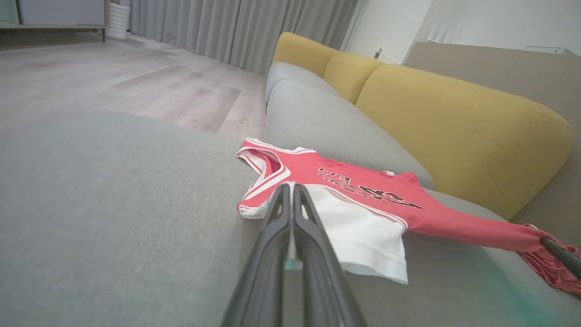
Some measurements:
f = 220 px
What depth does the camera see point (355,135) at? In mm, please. 770 millimeters
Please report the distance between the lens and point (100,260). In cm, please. 17.2 centimeters
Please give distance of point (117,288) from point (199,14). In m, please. 3.911 meters
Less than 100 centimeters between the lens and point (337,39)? no
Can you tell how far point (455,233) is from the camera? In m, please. 0.244 meters
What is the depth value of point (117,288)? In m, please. 0.161 meters
